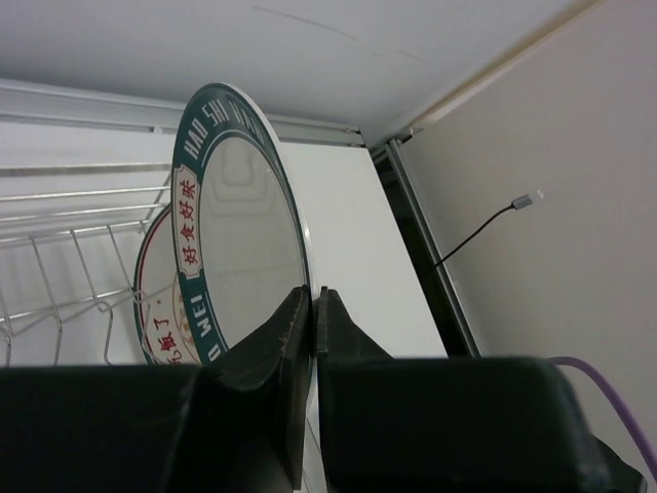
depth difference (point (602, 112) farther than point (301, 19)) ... 7.6 inches
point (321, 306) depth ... 4.7 inches
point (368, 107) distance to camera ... 30.6 inches
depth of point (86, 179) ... 15.7 inches
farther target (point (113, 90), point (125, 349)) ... point (113, 90)
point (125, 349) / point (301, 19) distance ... 16.6 inches
